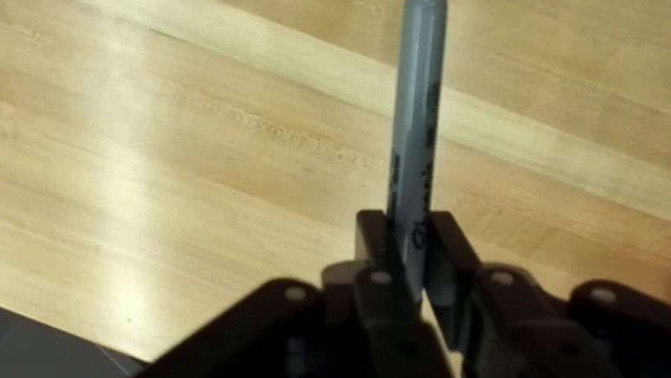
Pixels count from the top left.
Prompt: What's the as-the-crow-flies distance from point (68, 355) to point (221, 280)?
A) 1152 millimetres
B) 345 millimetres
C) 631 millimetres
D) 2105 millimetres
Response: A

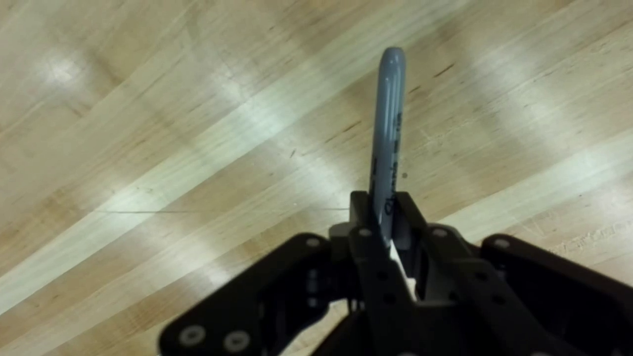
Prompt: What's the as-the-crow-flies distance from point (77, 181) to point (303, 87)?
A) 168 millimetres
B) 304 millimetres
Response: A

